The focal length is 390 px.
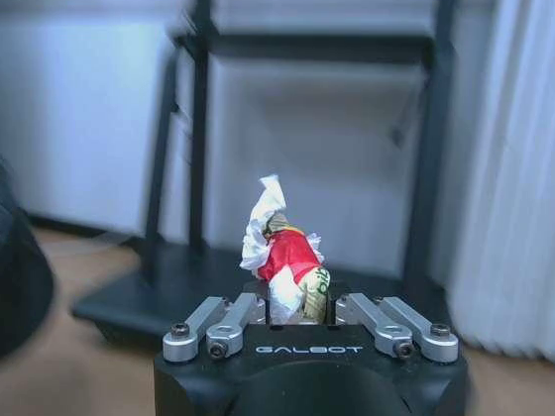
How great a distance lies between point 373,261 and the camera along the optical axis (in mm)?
983

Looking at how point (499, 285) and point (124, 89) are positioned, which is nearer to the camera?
point (499, 285)

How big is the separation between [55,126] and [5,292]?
100.4cm

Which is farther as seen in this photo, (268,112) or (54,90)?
(54,90)

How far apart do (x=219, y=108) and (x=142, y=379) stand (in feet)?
2.235

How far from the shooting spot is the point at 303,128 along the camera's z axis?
0.975 metres

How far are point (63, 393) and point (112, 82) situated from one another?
85.6cm

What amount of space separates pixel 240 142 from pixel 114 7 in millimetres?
534

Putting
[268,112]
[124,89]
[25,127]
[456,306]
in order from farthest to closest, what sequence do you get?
[25,127] > [124,89] > [268,112] > [456,306]

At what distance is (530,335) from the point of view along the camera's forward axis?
0.756 m

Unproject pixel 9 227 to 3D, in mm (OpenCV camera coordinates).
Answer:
(-268, 19, 386)

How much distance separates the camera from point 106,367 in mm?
671

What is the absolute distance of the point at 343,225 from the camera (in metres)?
0.990

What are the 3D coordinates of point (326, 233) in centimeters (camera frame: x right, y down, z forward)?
(12.7, 6.5, 100.2)

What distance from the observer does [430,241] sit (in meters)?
0.652

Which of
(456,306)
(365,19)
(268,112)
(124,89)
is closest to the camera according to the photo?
(456,306)

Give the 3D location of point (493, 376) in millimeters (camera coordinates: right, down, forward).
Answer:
(404, 317, 726)

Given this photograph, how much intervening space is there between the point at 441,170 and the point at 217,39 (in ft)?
1.491

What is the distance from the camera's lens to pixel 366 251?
0.983 m

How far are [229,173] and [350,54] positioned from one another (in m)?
0.485

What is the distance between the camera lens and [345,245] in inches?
39.29

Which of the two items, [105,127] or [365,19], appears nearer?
[365,19]

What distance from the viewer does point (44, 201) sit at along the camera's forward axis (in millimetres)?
1305
